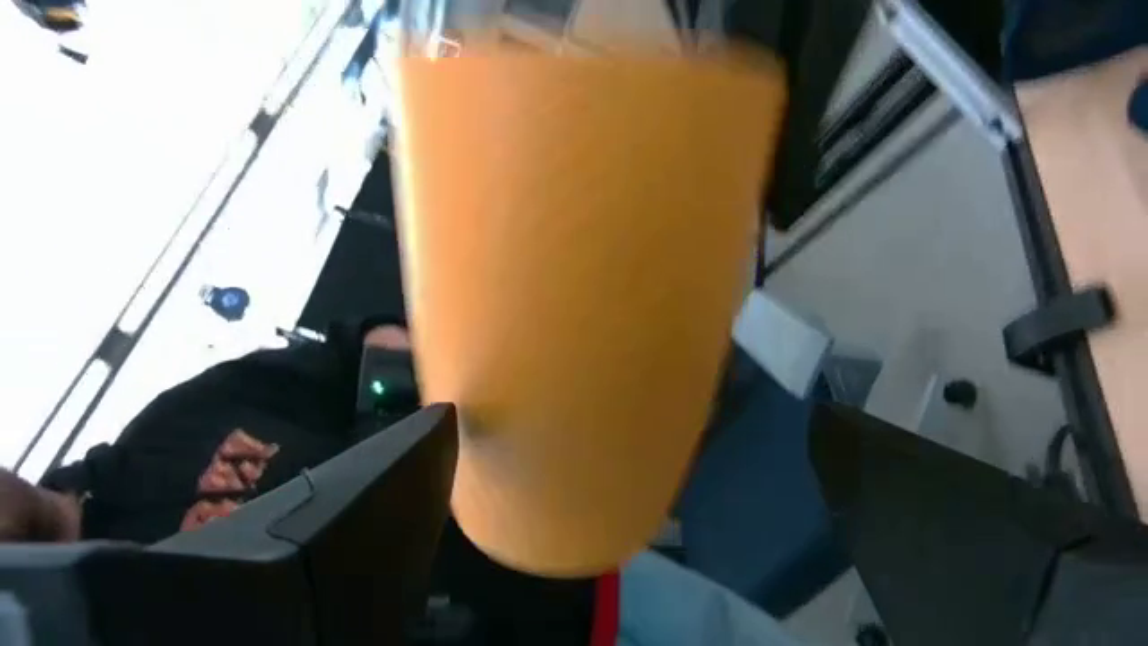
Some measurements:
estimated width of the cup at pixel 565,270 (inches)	2.5
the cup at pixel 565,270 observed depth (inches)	3.8
